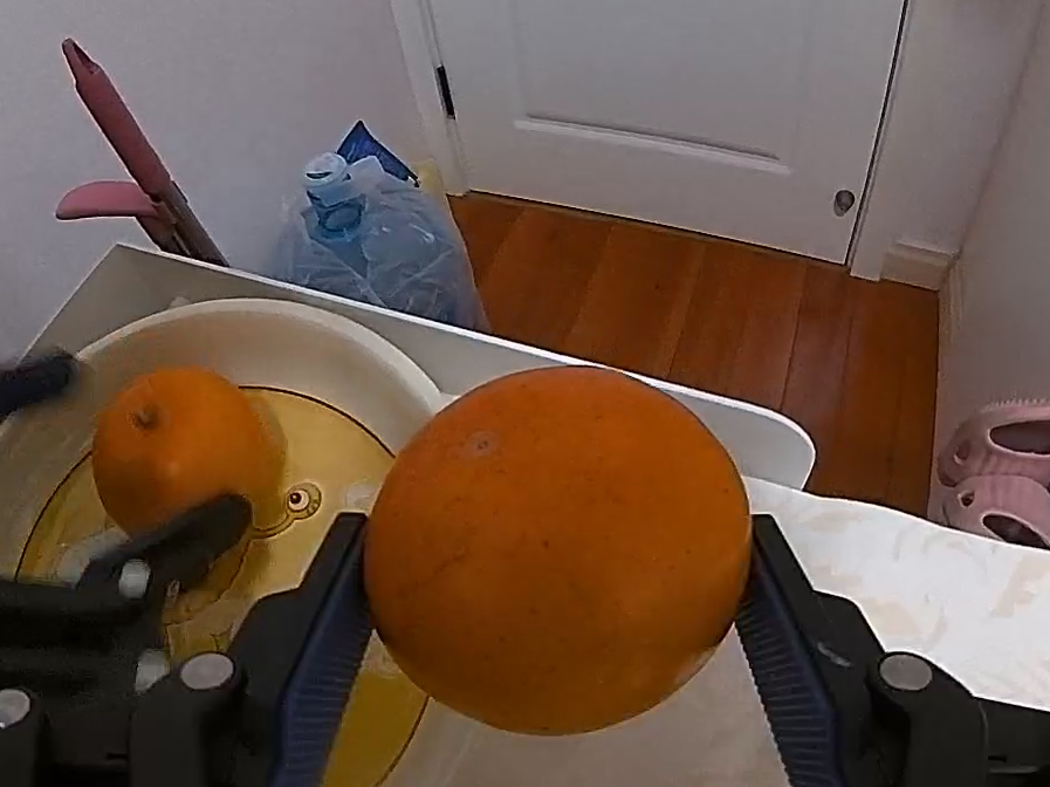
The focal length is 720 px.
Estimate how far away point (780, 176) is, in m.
1.137
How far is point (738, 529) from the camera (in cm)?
9.8
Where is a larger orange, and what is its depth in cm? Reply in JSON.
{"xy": [557, 540], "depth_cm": 8.9}
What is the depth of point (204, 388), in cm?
19.4
